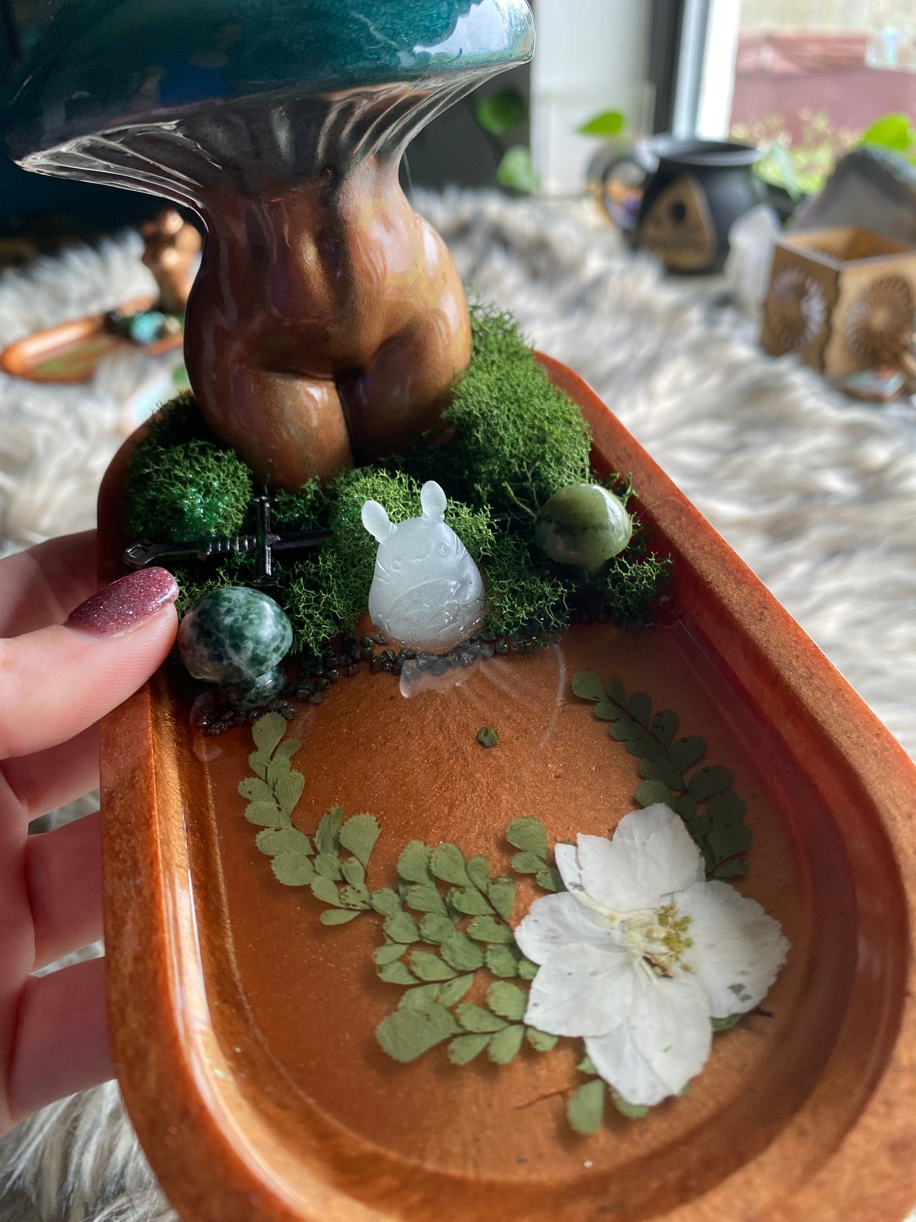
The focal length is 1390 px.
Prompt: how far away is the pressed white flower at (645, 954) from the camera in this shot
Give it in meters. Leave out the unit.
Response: 0.173

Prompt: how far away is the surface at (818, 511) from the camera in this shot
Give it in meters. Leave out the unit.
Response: 0.294

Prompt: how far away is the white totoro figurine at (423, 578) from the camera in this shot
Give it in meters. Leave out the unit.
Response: 0.204

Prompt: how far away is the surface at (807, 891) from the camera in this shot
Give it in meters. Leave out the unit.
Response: 0.176

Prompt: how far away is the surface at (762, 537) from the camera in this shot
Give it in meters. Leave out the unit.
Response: 0.290

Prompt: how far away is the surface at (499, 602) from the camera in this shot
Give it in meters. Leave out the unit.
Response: 0.214

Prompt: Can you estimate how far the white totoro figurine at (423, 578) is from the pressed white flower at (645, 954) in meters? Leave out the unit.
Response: 0.063

